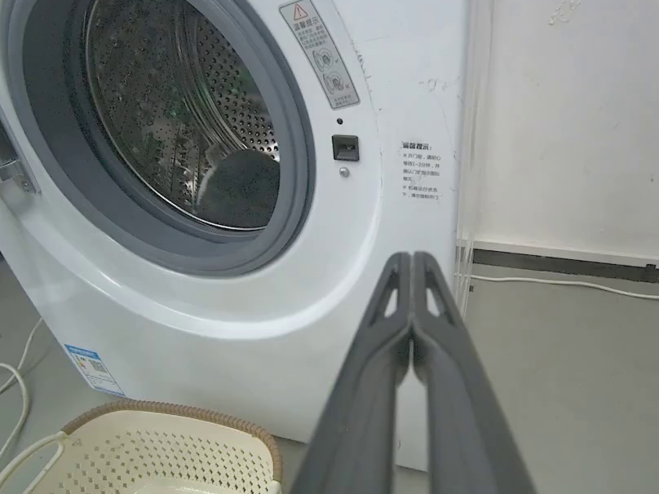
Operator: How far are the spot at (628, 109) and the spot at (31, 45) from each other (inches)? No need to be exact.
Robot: About 34 inches apart.
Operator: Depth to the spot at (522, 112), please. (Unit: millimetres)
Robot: Somewhere near 722 millimetres.
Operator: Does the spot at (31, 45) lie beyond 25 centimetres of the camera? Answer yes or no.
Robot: yes
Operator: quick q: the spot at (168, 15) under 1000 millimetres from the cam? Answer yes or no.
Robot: yes
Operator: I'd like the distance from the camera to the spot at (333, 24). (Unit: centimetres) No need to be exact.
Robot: It's 29 centimetres away.
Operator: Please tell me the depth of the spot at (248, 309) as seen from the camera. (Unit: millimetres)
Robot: Roughly 504 millimetres.
